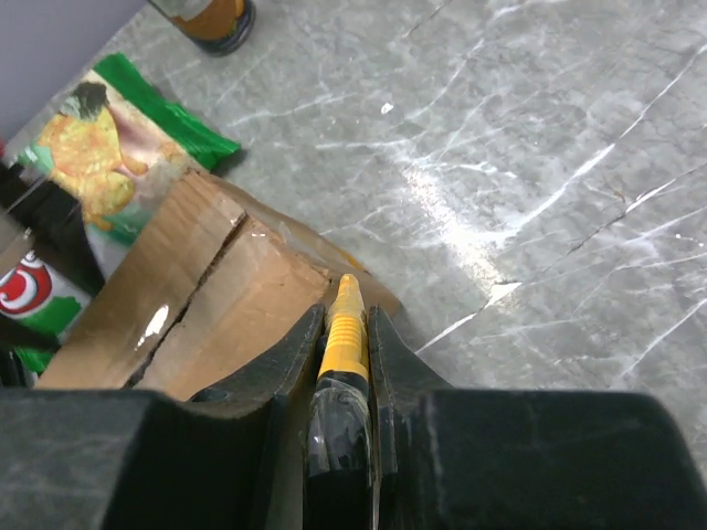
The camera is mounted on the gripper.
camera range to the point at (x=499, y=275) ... 304 mm
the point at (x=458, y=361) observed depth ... 303 mm
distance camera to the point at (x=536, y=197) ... 305 mm
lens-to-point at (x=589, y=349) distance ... 276 mm
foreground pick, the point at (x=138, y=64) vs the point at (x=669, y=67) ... the point at (x=669, y=67)
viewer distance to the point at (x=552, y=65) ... 319 mm
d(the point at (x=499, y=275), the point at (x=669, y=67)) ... 180 mm
